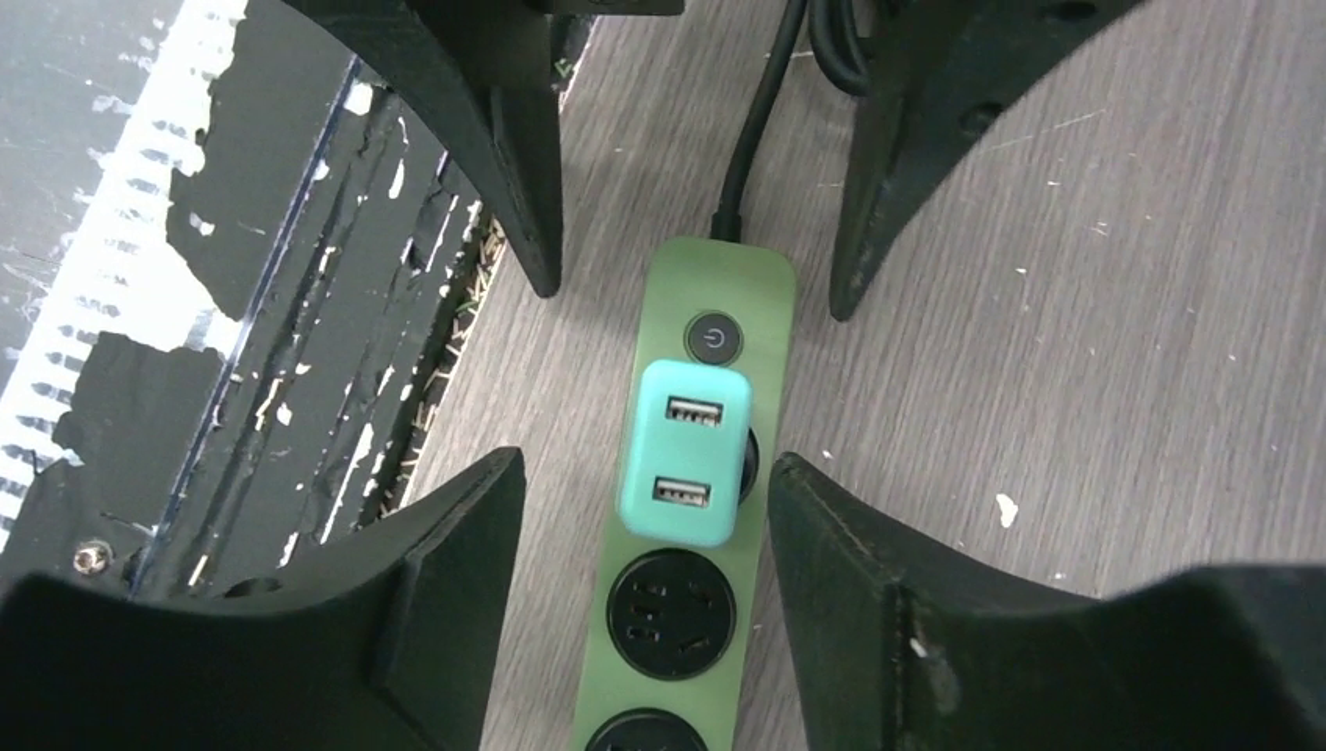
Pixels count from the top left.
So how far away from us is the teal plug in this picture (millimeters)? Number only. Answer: 148
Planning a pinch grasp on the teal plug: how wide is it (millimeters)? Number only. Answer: 25
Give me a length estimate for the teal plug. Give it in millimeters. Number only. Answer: 39
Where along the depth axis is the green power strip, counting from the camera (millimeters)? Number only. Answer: 202
